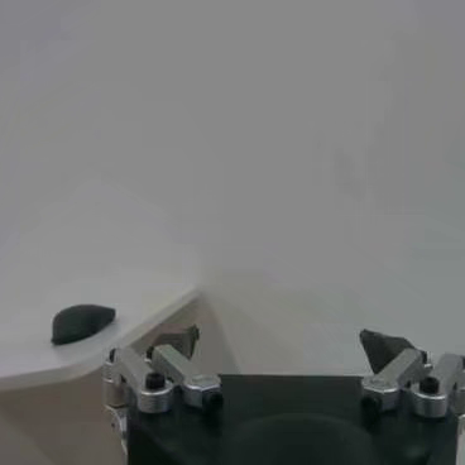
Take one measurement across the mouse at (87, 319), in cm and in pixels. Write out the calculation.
Actual size ≈ 8.6 cm
Edges: (53, 331), (115, 310)
Size in the image = √((115 - 53)² + (331 - 310)²) = 65 px
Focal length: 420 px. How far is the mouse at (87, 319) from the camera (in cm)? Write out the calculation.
Depth = focal length · actual size / size in the image = 420 · 8.6 / 65 = 55.6 cm
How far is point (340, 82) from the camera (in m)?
0.65
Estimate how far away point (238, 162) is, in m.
0.70
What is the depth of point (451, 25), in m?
0.61
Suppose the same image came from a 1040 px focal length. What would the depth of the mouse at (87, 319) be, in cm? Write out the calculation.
Depth = focal length · actual size / size in the image = 1040 · 8.6 / 65 = 137.6 cm
